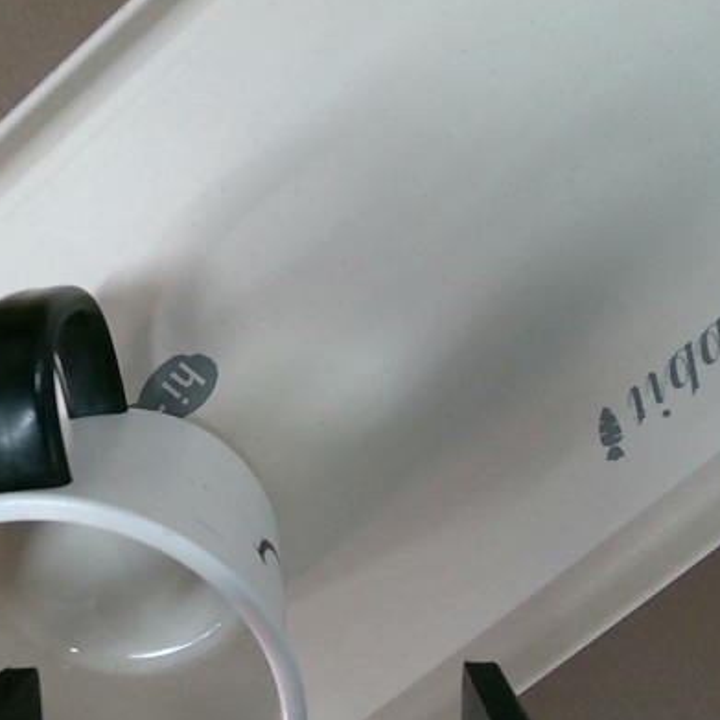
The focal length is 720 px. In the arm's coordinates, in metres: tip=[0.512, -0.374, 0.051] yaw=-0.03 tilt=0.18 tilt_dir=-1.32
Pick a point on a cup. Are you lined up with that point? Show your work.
Cup: pixel (107, 558)
Going straight down, the gripper lands at: (255, 680)
Gap right in the picture ≈ -0.044 m
Gap up in the picture ≈ 0.007 m
Picture right, in the arm's axes = (cos(yaw), sin(yaw)) = (cos(-0.03), sin(-0.03)) = (1.000, -0.030)
Picture up, in the arm's axes = (-sin(yaw), cos(yaw)) = (0.030, 1.000)
Move = gap right × picture right + gap up × picture up = -0.044 × (1.000, -0.030) + 0.007 × (0.030, 1.000) = (-0.044, 0.008) m
Target = tip + move = (0.512, -0.374) + (-0.044, 0.008) = (0.468, -0.366) m
Length of the move = √((-0.044)² + 0.008²) = 0.045 m
Lined up (within 0.02 m)? 0.045 ≥ 0.02, so no
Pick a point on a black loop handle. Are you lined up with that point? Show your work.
Black loop handle: pixel (34, 334)
Going straight down, the gripper lands at: (255, 680)
Gap right in the picture ≈ -0.039 m
Gap up in the picture ≈ 0.083 m
Picture right, in the arm's axes = (cos(yaw), sin(yaw)) = (cos(-0.03), sin(-0.03)) = (1.000, -0.030)
Picture up, in the arm's axes = (-sin(yaw), cos(yaw)) = (0.030, 1.000)
Move = gap right × picture right + gap up × picture up = -0.039 × (1.000, -0.030) + 0.083 × (0.030, 1.000) = (-0.037, 0.084) m
Target = tip + move = (0.512, -0.374) + (-0.037, 0.084) = (0.475, -0.290) m
Length of the move = √((-0.037)² + 0.084²) = 0.092 m
Lined up (within 0.02 m)? 0.092 ≥ 0.02, so no
